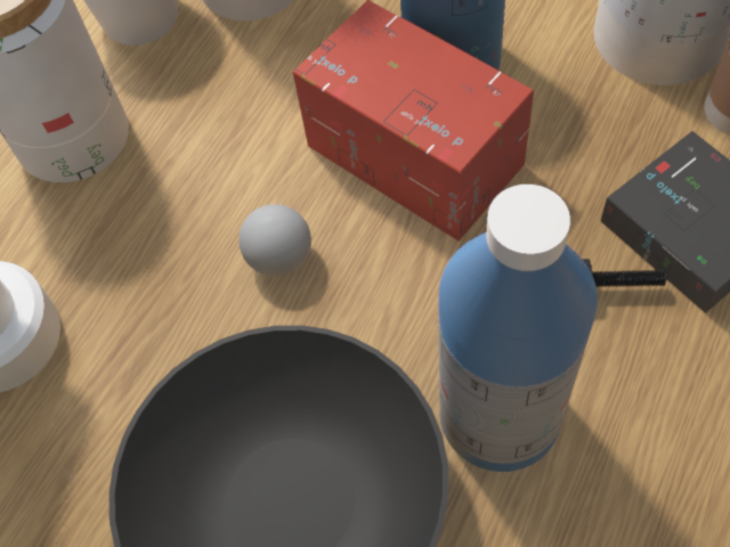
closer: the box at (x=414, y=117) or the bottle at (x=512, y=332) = The bottle.
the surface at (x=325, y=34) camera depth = 67.4 cm.
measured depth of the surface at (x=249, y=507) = 51.2 cm.
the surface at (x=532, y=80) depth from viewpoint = 64.2 cm.
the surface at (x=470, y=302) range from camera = 38.7 cm.
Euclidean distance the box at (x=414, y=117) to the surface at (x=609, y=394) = 18.9 cm.
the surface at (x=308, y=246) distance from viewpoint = 56.4 cm.
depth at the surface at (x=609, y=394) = 53.2 cm.
